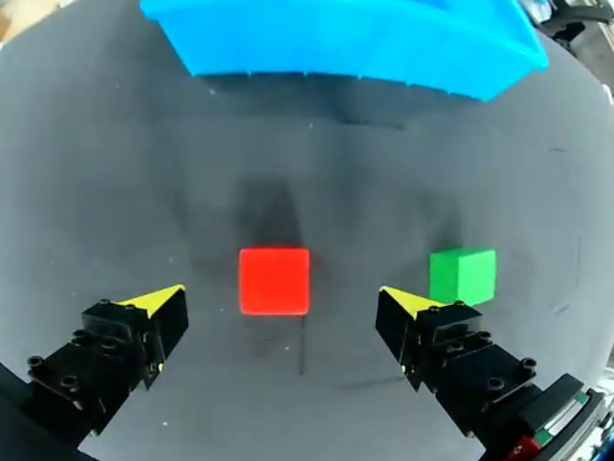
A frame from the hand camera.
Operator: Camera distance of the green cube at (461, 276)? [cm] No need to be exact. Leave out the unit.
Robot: 11
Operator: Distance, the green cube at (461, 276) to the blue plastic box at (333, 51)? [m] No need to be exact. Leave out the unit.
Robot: 0.14
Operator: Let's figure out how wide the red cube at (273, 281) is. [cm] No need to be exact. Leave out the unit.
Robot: 3
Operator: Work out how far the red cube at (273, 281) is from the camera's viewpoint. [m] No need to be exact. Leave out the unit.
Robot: 0.11
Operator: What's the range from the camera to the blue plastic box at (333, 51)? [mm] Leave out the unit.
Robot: 127
